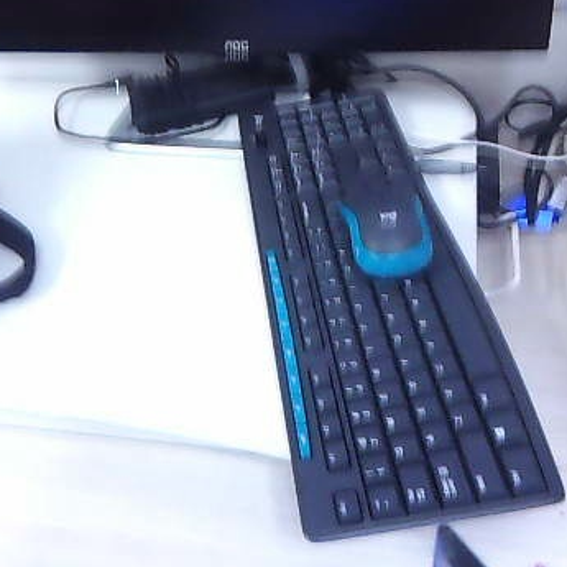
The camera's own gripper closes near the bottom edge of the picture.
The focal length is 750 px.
how far forward along the approach axis is the blue mouse at 390,235 relative to the finger tips 38.0 cm ahead.
How deep is the black keyboard at 387,313 relative to the fingertips, in the gripper's pointing direction? 34.4 cm in the pointing direction.
Which way is the black keyboard at 387,313 from the gripper, left or right? Going by the photo, right.
How far left or right should I steer the arm to line up with the blue mouse at 390,235? Estimate: 8.2 cm to the right.
